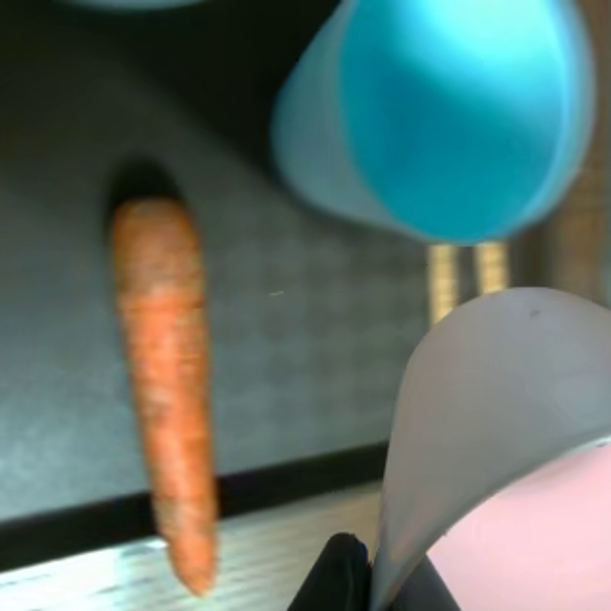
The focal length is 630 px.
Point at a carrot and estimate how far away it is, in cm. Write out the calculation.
Pixel: (157, 249)
Opposite edges: (152, 198), (185, 586)
Span in pixels = √((185 − 152)² + (586 − 198)²) = 389 px
True span ≈ 12.9 cm
Depth = focal length × true span ÷ span in pixels = 630 × 12.9 ÷ 389 = 20.9 cm
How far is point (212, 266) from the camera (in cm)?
22.5
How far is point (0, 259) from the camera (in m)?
0.20
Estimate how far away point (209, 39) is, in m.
0.21
